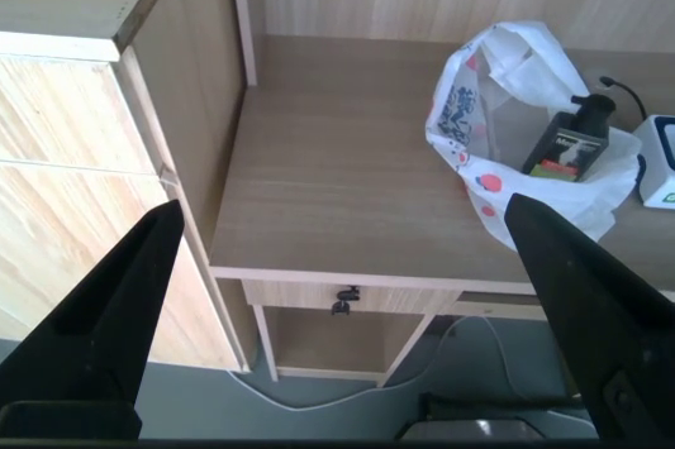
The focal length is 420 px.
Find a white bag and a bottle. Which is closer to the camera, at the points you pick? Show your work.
White bag: pixel (510, 81), depth ≈ 60.0 cm
Bottle: pixel (573, 144), depth ≈ 49.7 cm
Comparison: 49.7 < 60.0
Closer: bottle
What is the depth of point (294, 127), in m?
0.620
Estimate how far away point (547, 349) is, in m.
1.163
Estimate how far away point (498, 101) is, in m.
0.634
